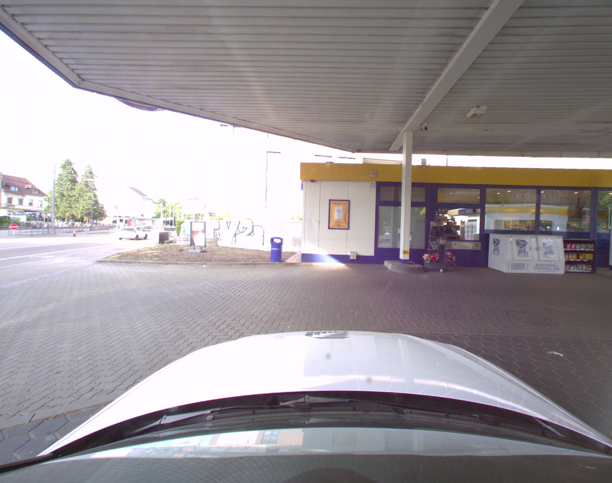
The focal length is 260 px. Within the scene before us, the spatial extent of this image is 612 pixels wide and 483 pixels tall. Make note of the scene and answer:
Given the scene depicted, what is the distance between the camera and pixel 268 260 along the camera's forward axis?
10.3 meters

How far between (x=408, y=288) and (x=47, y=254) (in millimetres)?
18924

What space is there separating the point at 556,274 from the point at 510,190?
3591mm

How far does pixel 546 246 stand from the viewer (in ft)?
25.4

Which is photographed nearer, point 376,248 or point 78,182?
point 376,248

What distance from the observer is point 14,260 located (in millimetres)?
12935

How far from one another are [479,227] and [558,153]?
5.23 metres

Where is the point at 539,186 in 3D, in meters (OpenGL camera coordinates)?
(8.15, 1.89, -8.54)

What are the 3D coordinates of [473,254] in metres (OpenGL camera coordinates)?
(5.93, -0.46, -8.88)

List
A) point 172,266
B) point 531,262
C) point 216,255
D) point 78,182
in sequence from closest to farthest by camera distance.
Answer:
point 531,262, point 172,266, point 216,255, point 78,182

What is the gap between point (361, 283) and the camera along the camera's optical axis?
6.57 metres

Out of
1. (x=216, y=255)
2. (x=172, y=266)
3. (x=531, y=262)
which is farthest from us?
(x=216, y=255)

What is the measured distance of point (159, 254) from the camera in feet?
41.1

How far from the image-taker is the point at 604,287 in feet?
20.3

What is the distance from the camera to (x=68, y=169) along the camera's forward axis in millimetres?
67096

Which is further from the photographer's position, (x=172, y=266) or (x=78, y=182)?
(x=78, y=182)

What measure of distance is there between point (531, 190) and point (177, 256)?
14425 mm

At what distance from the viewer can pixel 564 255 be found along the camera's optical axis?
26.7ft

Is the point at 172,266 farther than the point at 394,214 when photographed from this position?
Yes

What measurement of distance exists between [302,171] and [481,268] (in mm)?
7001

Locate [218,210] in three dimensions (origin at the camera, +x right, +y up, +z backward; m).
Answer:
(-12.68, 4.54, -39.27)

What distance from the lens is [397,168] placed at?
8.92m

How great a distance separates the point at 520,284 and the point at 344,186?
585 centimetres
